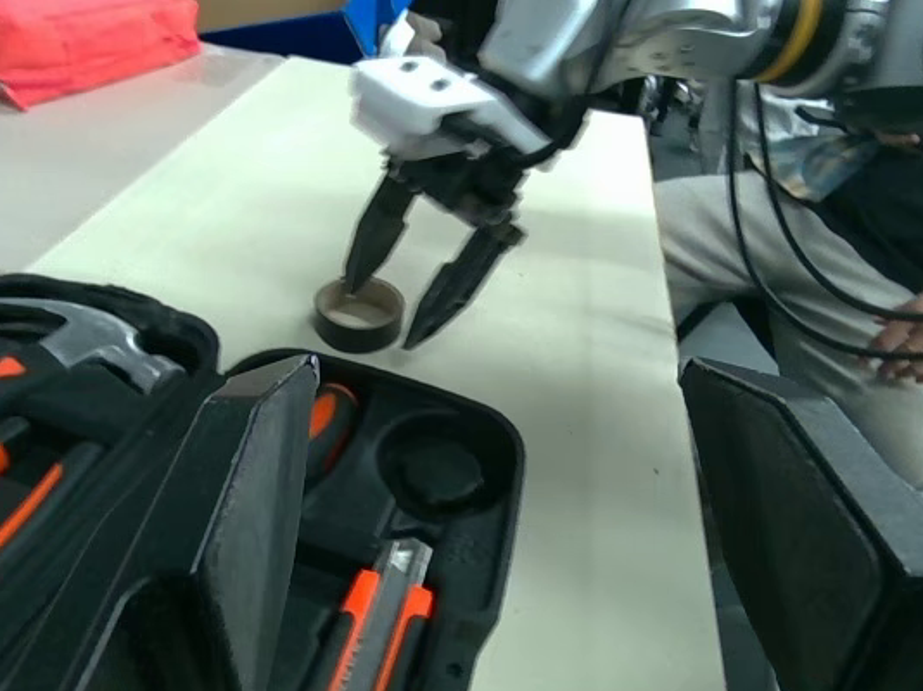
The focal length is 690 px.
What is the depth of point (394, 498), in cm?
27.2
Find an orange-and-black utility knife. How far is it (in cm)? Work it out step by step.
Location: (367, 657)
Opposite edges: (337, 625), (411, 657)
Size in pixels = sqrt((411 - 337)^2 + (657 - 625)^2) = 81 px
Actual size ≈ 2.7 cm
Depth = focal length * actual size / size in pixels = 690 * 2.7 / 81 = 23.0 cm
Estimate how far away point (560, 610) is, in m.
0.264
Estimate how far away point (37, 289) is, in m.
0.335
